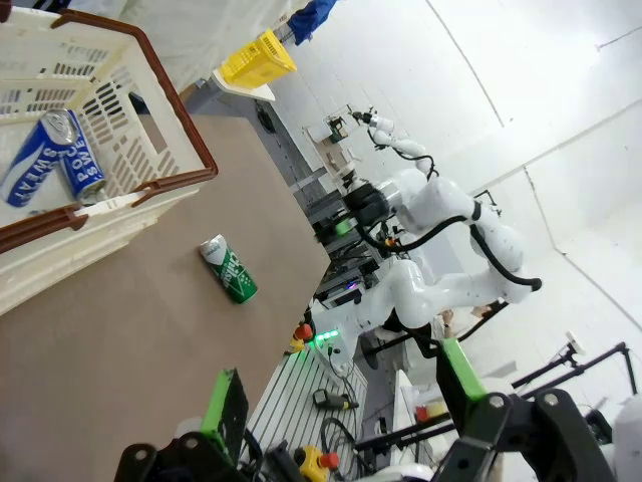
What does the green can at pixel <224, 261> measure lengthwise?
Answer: roughly 13.5 cm
